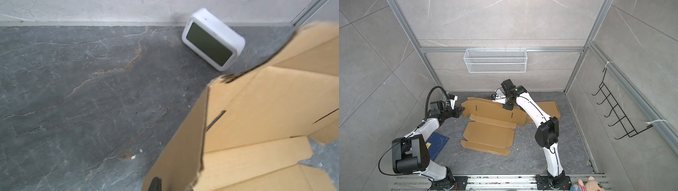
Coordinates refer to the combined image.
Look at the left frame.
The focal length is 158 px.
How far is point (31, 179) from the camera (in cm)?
19.3
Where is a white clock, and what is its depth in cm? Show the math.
Position in the image: (213, 38)
Opposite edges: (188, 22), (236, 57)
Apparent size = √((236 − 188)² + (57 − 22)²) = 59 px
Real size ≈ 12.8 cm
Distance = focal length × real size / apparent size = 158 × 12.8 / 59 = 34.3 cm
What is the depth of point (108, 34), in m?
0.338
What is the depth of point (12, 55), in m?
0.257
